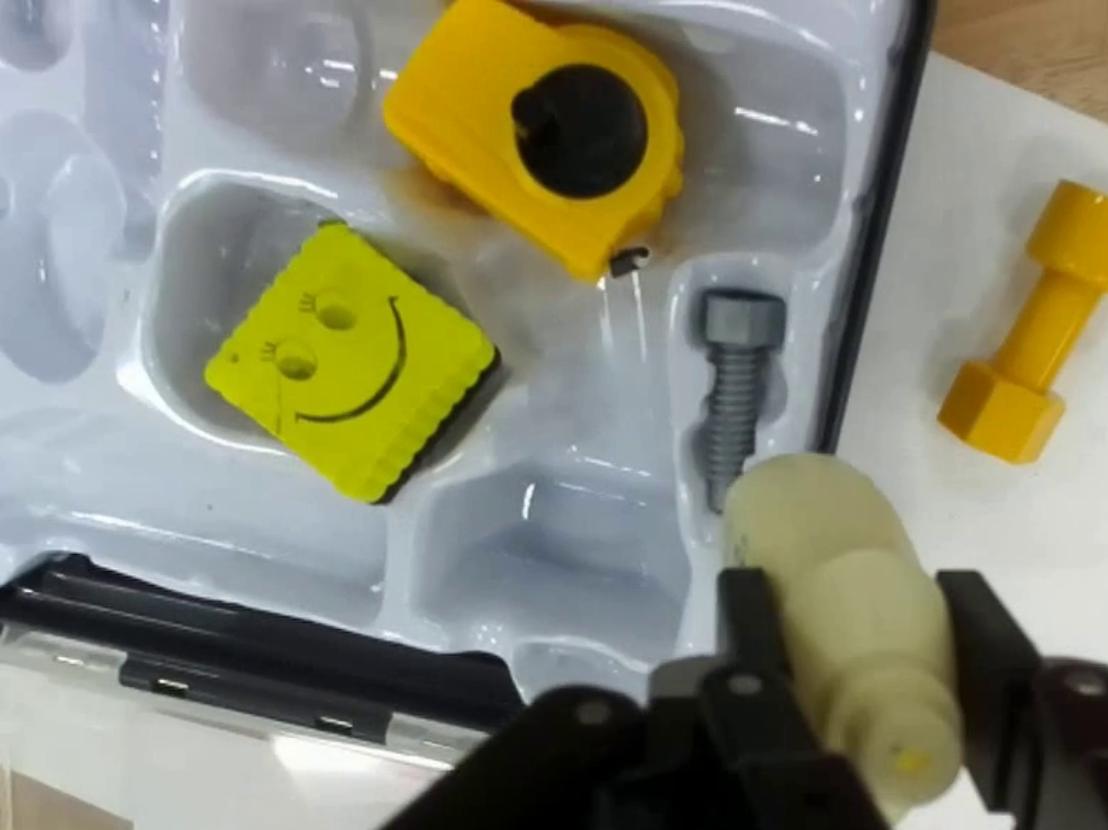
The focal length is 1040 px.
width of the smiley yellow sponge in scene: 5.2 cm
direct distance the yellow bolt seen at (1047, 334)–the yellow tape measure seen at (486, 114): 14.6 cm
the smiley yellow sponge distance to camera: 24.2 cm
